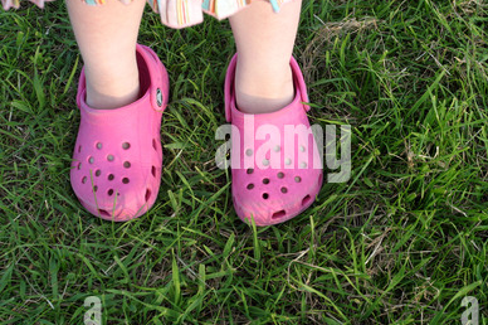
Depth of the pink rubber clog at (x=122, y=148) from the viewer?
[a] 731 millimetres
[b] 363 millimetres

[a] 731 millimetres

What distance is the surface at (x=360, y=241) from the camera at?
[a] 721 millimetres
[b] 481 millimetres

[a] 721 millimetres

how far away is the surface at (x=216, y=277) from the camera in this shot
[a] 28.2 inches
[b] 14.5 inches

[a] 28.2 inches

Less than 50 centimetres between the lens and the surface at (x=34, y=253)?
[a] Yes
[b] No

[b] No

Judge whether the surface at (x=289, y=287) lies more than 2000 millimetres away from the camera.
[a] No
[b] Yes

[a] No

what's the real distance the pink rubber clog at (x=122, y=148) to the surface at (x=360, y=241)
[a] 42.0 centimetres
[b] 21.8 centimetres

[b] 21.8 centimetres

